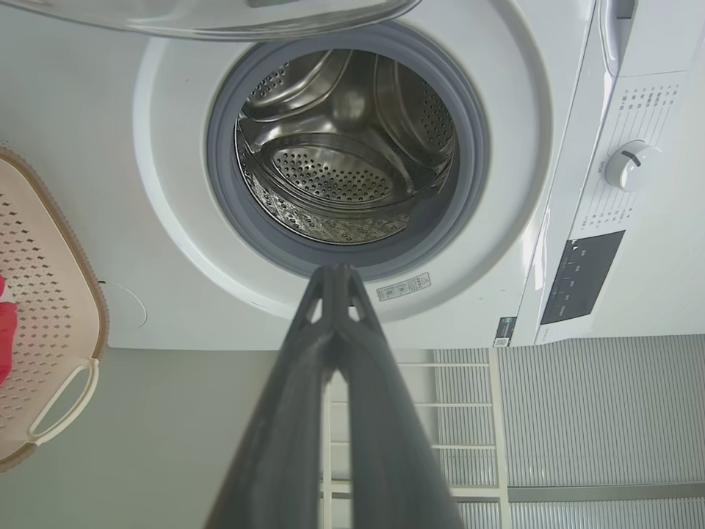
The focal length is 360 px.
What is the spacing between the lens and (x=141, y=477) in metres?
0.767

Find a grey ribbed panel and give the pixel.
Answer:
[644,411]

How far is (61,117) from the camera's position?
40.1 cm

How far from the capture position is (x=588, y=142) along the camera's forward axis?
15.91 inches

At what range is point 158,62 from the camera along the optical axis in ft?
1.241

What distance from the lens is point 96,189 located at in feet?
1.491

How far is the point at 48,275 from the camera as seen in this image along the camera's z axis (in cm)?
45.3

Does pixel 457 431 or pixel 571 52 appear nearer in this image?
pixel 571 52

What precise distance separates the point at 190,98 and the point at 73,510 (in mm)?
705

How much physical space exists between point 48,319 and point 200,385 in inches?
22.60

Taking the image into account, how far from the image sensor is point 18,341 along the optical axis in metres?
0.463

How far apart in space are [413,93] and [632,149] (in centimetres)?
26.2

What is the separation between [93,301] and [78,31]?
328 millimetres

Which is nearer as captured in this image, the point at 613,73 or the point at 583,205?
the point at 613,73

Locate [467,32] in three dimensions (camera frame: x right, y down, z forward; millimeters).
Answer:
(118, -238, 363)

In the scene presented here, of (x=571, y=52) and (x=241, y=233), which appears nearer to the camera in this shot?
(x=571, y=52)

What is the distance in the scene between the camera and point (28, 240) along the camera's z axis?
1.392ft

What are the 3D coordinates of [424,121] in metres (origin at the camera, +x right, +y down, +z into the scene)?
(0.085, -0.171, 0.429)
